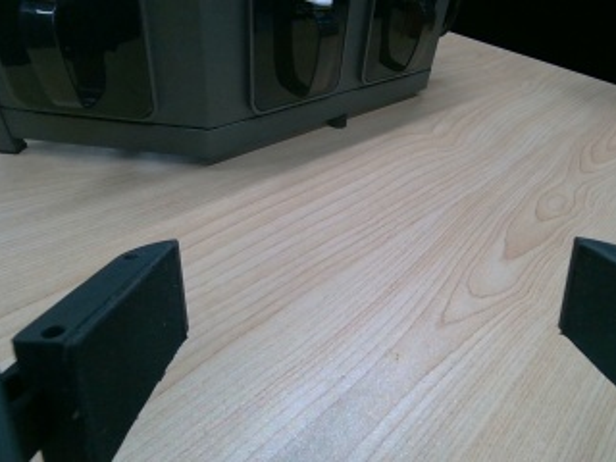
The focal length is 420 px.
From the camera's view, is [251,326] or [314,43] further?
[314,43]

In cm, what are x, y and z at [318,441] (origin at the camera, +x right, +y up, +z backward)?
(0.4, -7.3, -14.4)

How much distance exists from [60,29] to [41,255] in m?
0.123

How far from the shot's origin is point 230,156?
0.297 meters

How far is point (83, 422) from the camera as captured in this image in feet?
0.204

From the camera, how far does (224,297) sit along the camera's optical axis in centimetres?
19.1

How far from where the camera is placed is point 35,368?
0.060m

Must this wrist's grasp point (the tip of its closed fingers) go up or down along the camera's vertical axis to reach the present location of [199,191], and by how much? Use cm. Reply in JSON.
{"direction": "up", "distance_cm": 3.0}

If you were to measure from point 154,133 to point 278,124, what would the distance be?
0.089 m

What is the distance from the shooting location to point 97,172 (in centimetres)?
26.2

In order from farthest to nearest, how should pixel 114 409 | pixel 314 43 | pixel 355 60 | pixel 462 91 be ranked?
pixel 462 91
pixel 355 60
pixel 314 43
pixel 114 409

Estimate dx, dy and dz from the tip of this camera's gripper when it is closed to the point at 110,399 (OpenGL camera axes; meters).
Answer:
(-0.048, -0.020, 0.044)

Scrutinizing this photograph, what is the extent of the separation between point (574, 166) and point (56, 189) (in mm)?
380

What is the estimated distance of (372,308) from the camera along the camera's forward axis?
0.193 meters

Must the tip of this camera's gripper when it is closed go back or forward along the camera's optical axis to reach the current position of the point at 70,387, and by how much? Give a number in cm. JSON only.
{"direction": "back", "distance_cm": 5.1}

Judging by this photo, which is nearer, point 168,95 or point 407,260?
point 407,260

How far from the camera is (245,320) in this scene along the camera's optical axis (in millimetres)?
182

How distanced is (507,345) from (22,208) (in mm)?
253

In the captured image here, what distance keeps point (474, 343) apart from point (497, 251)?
76mm

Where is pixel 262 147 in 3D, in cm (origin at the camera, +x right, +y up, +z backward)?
(-3.3, 6.2, -31.1)

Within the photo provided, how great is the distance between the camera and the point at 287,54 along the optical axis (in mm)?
293

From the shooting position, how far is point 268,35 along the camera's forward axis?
0.276m

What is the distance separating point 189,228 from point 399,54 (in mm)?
273

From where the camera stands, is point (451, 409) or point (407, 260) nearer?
point (451, 409)

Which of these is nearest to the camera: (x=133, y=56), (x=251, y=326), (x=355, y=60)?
(x=251, y=326)

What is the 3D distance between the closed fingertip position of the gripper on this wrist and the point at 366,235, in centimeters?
12.7

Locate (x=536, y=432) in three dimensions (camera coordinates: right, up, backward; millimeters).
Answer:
(86, -76, -152)
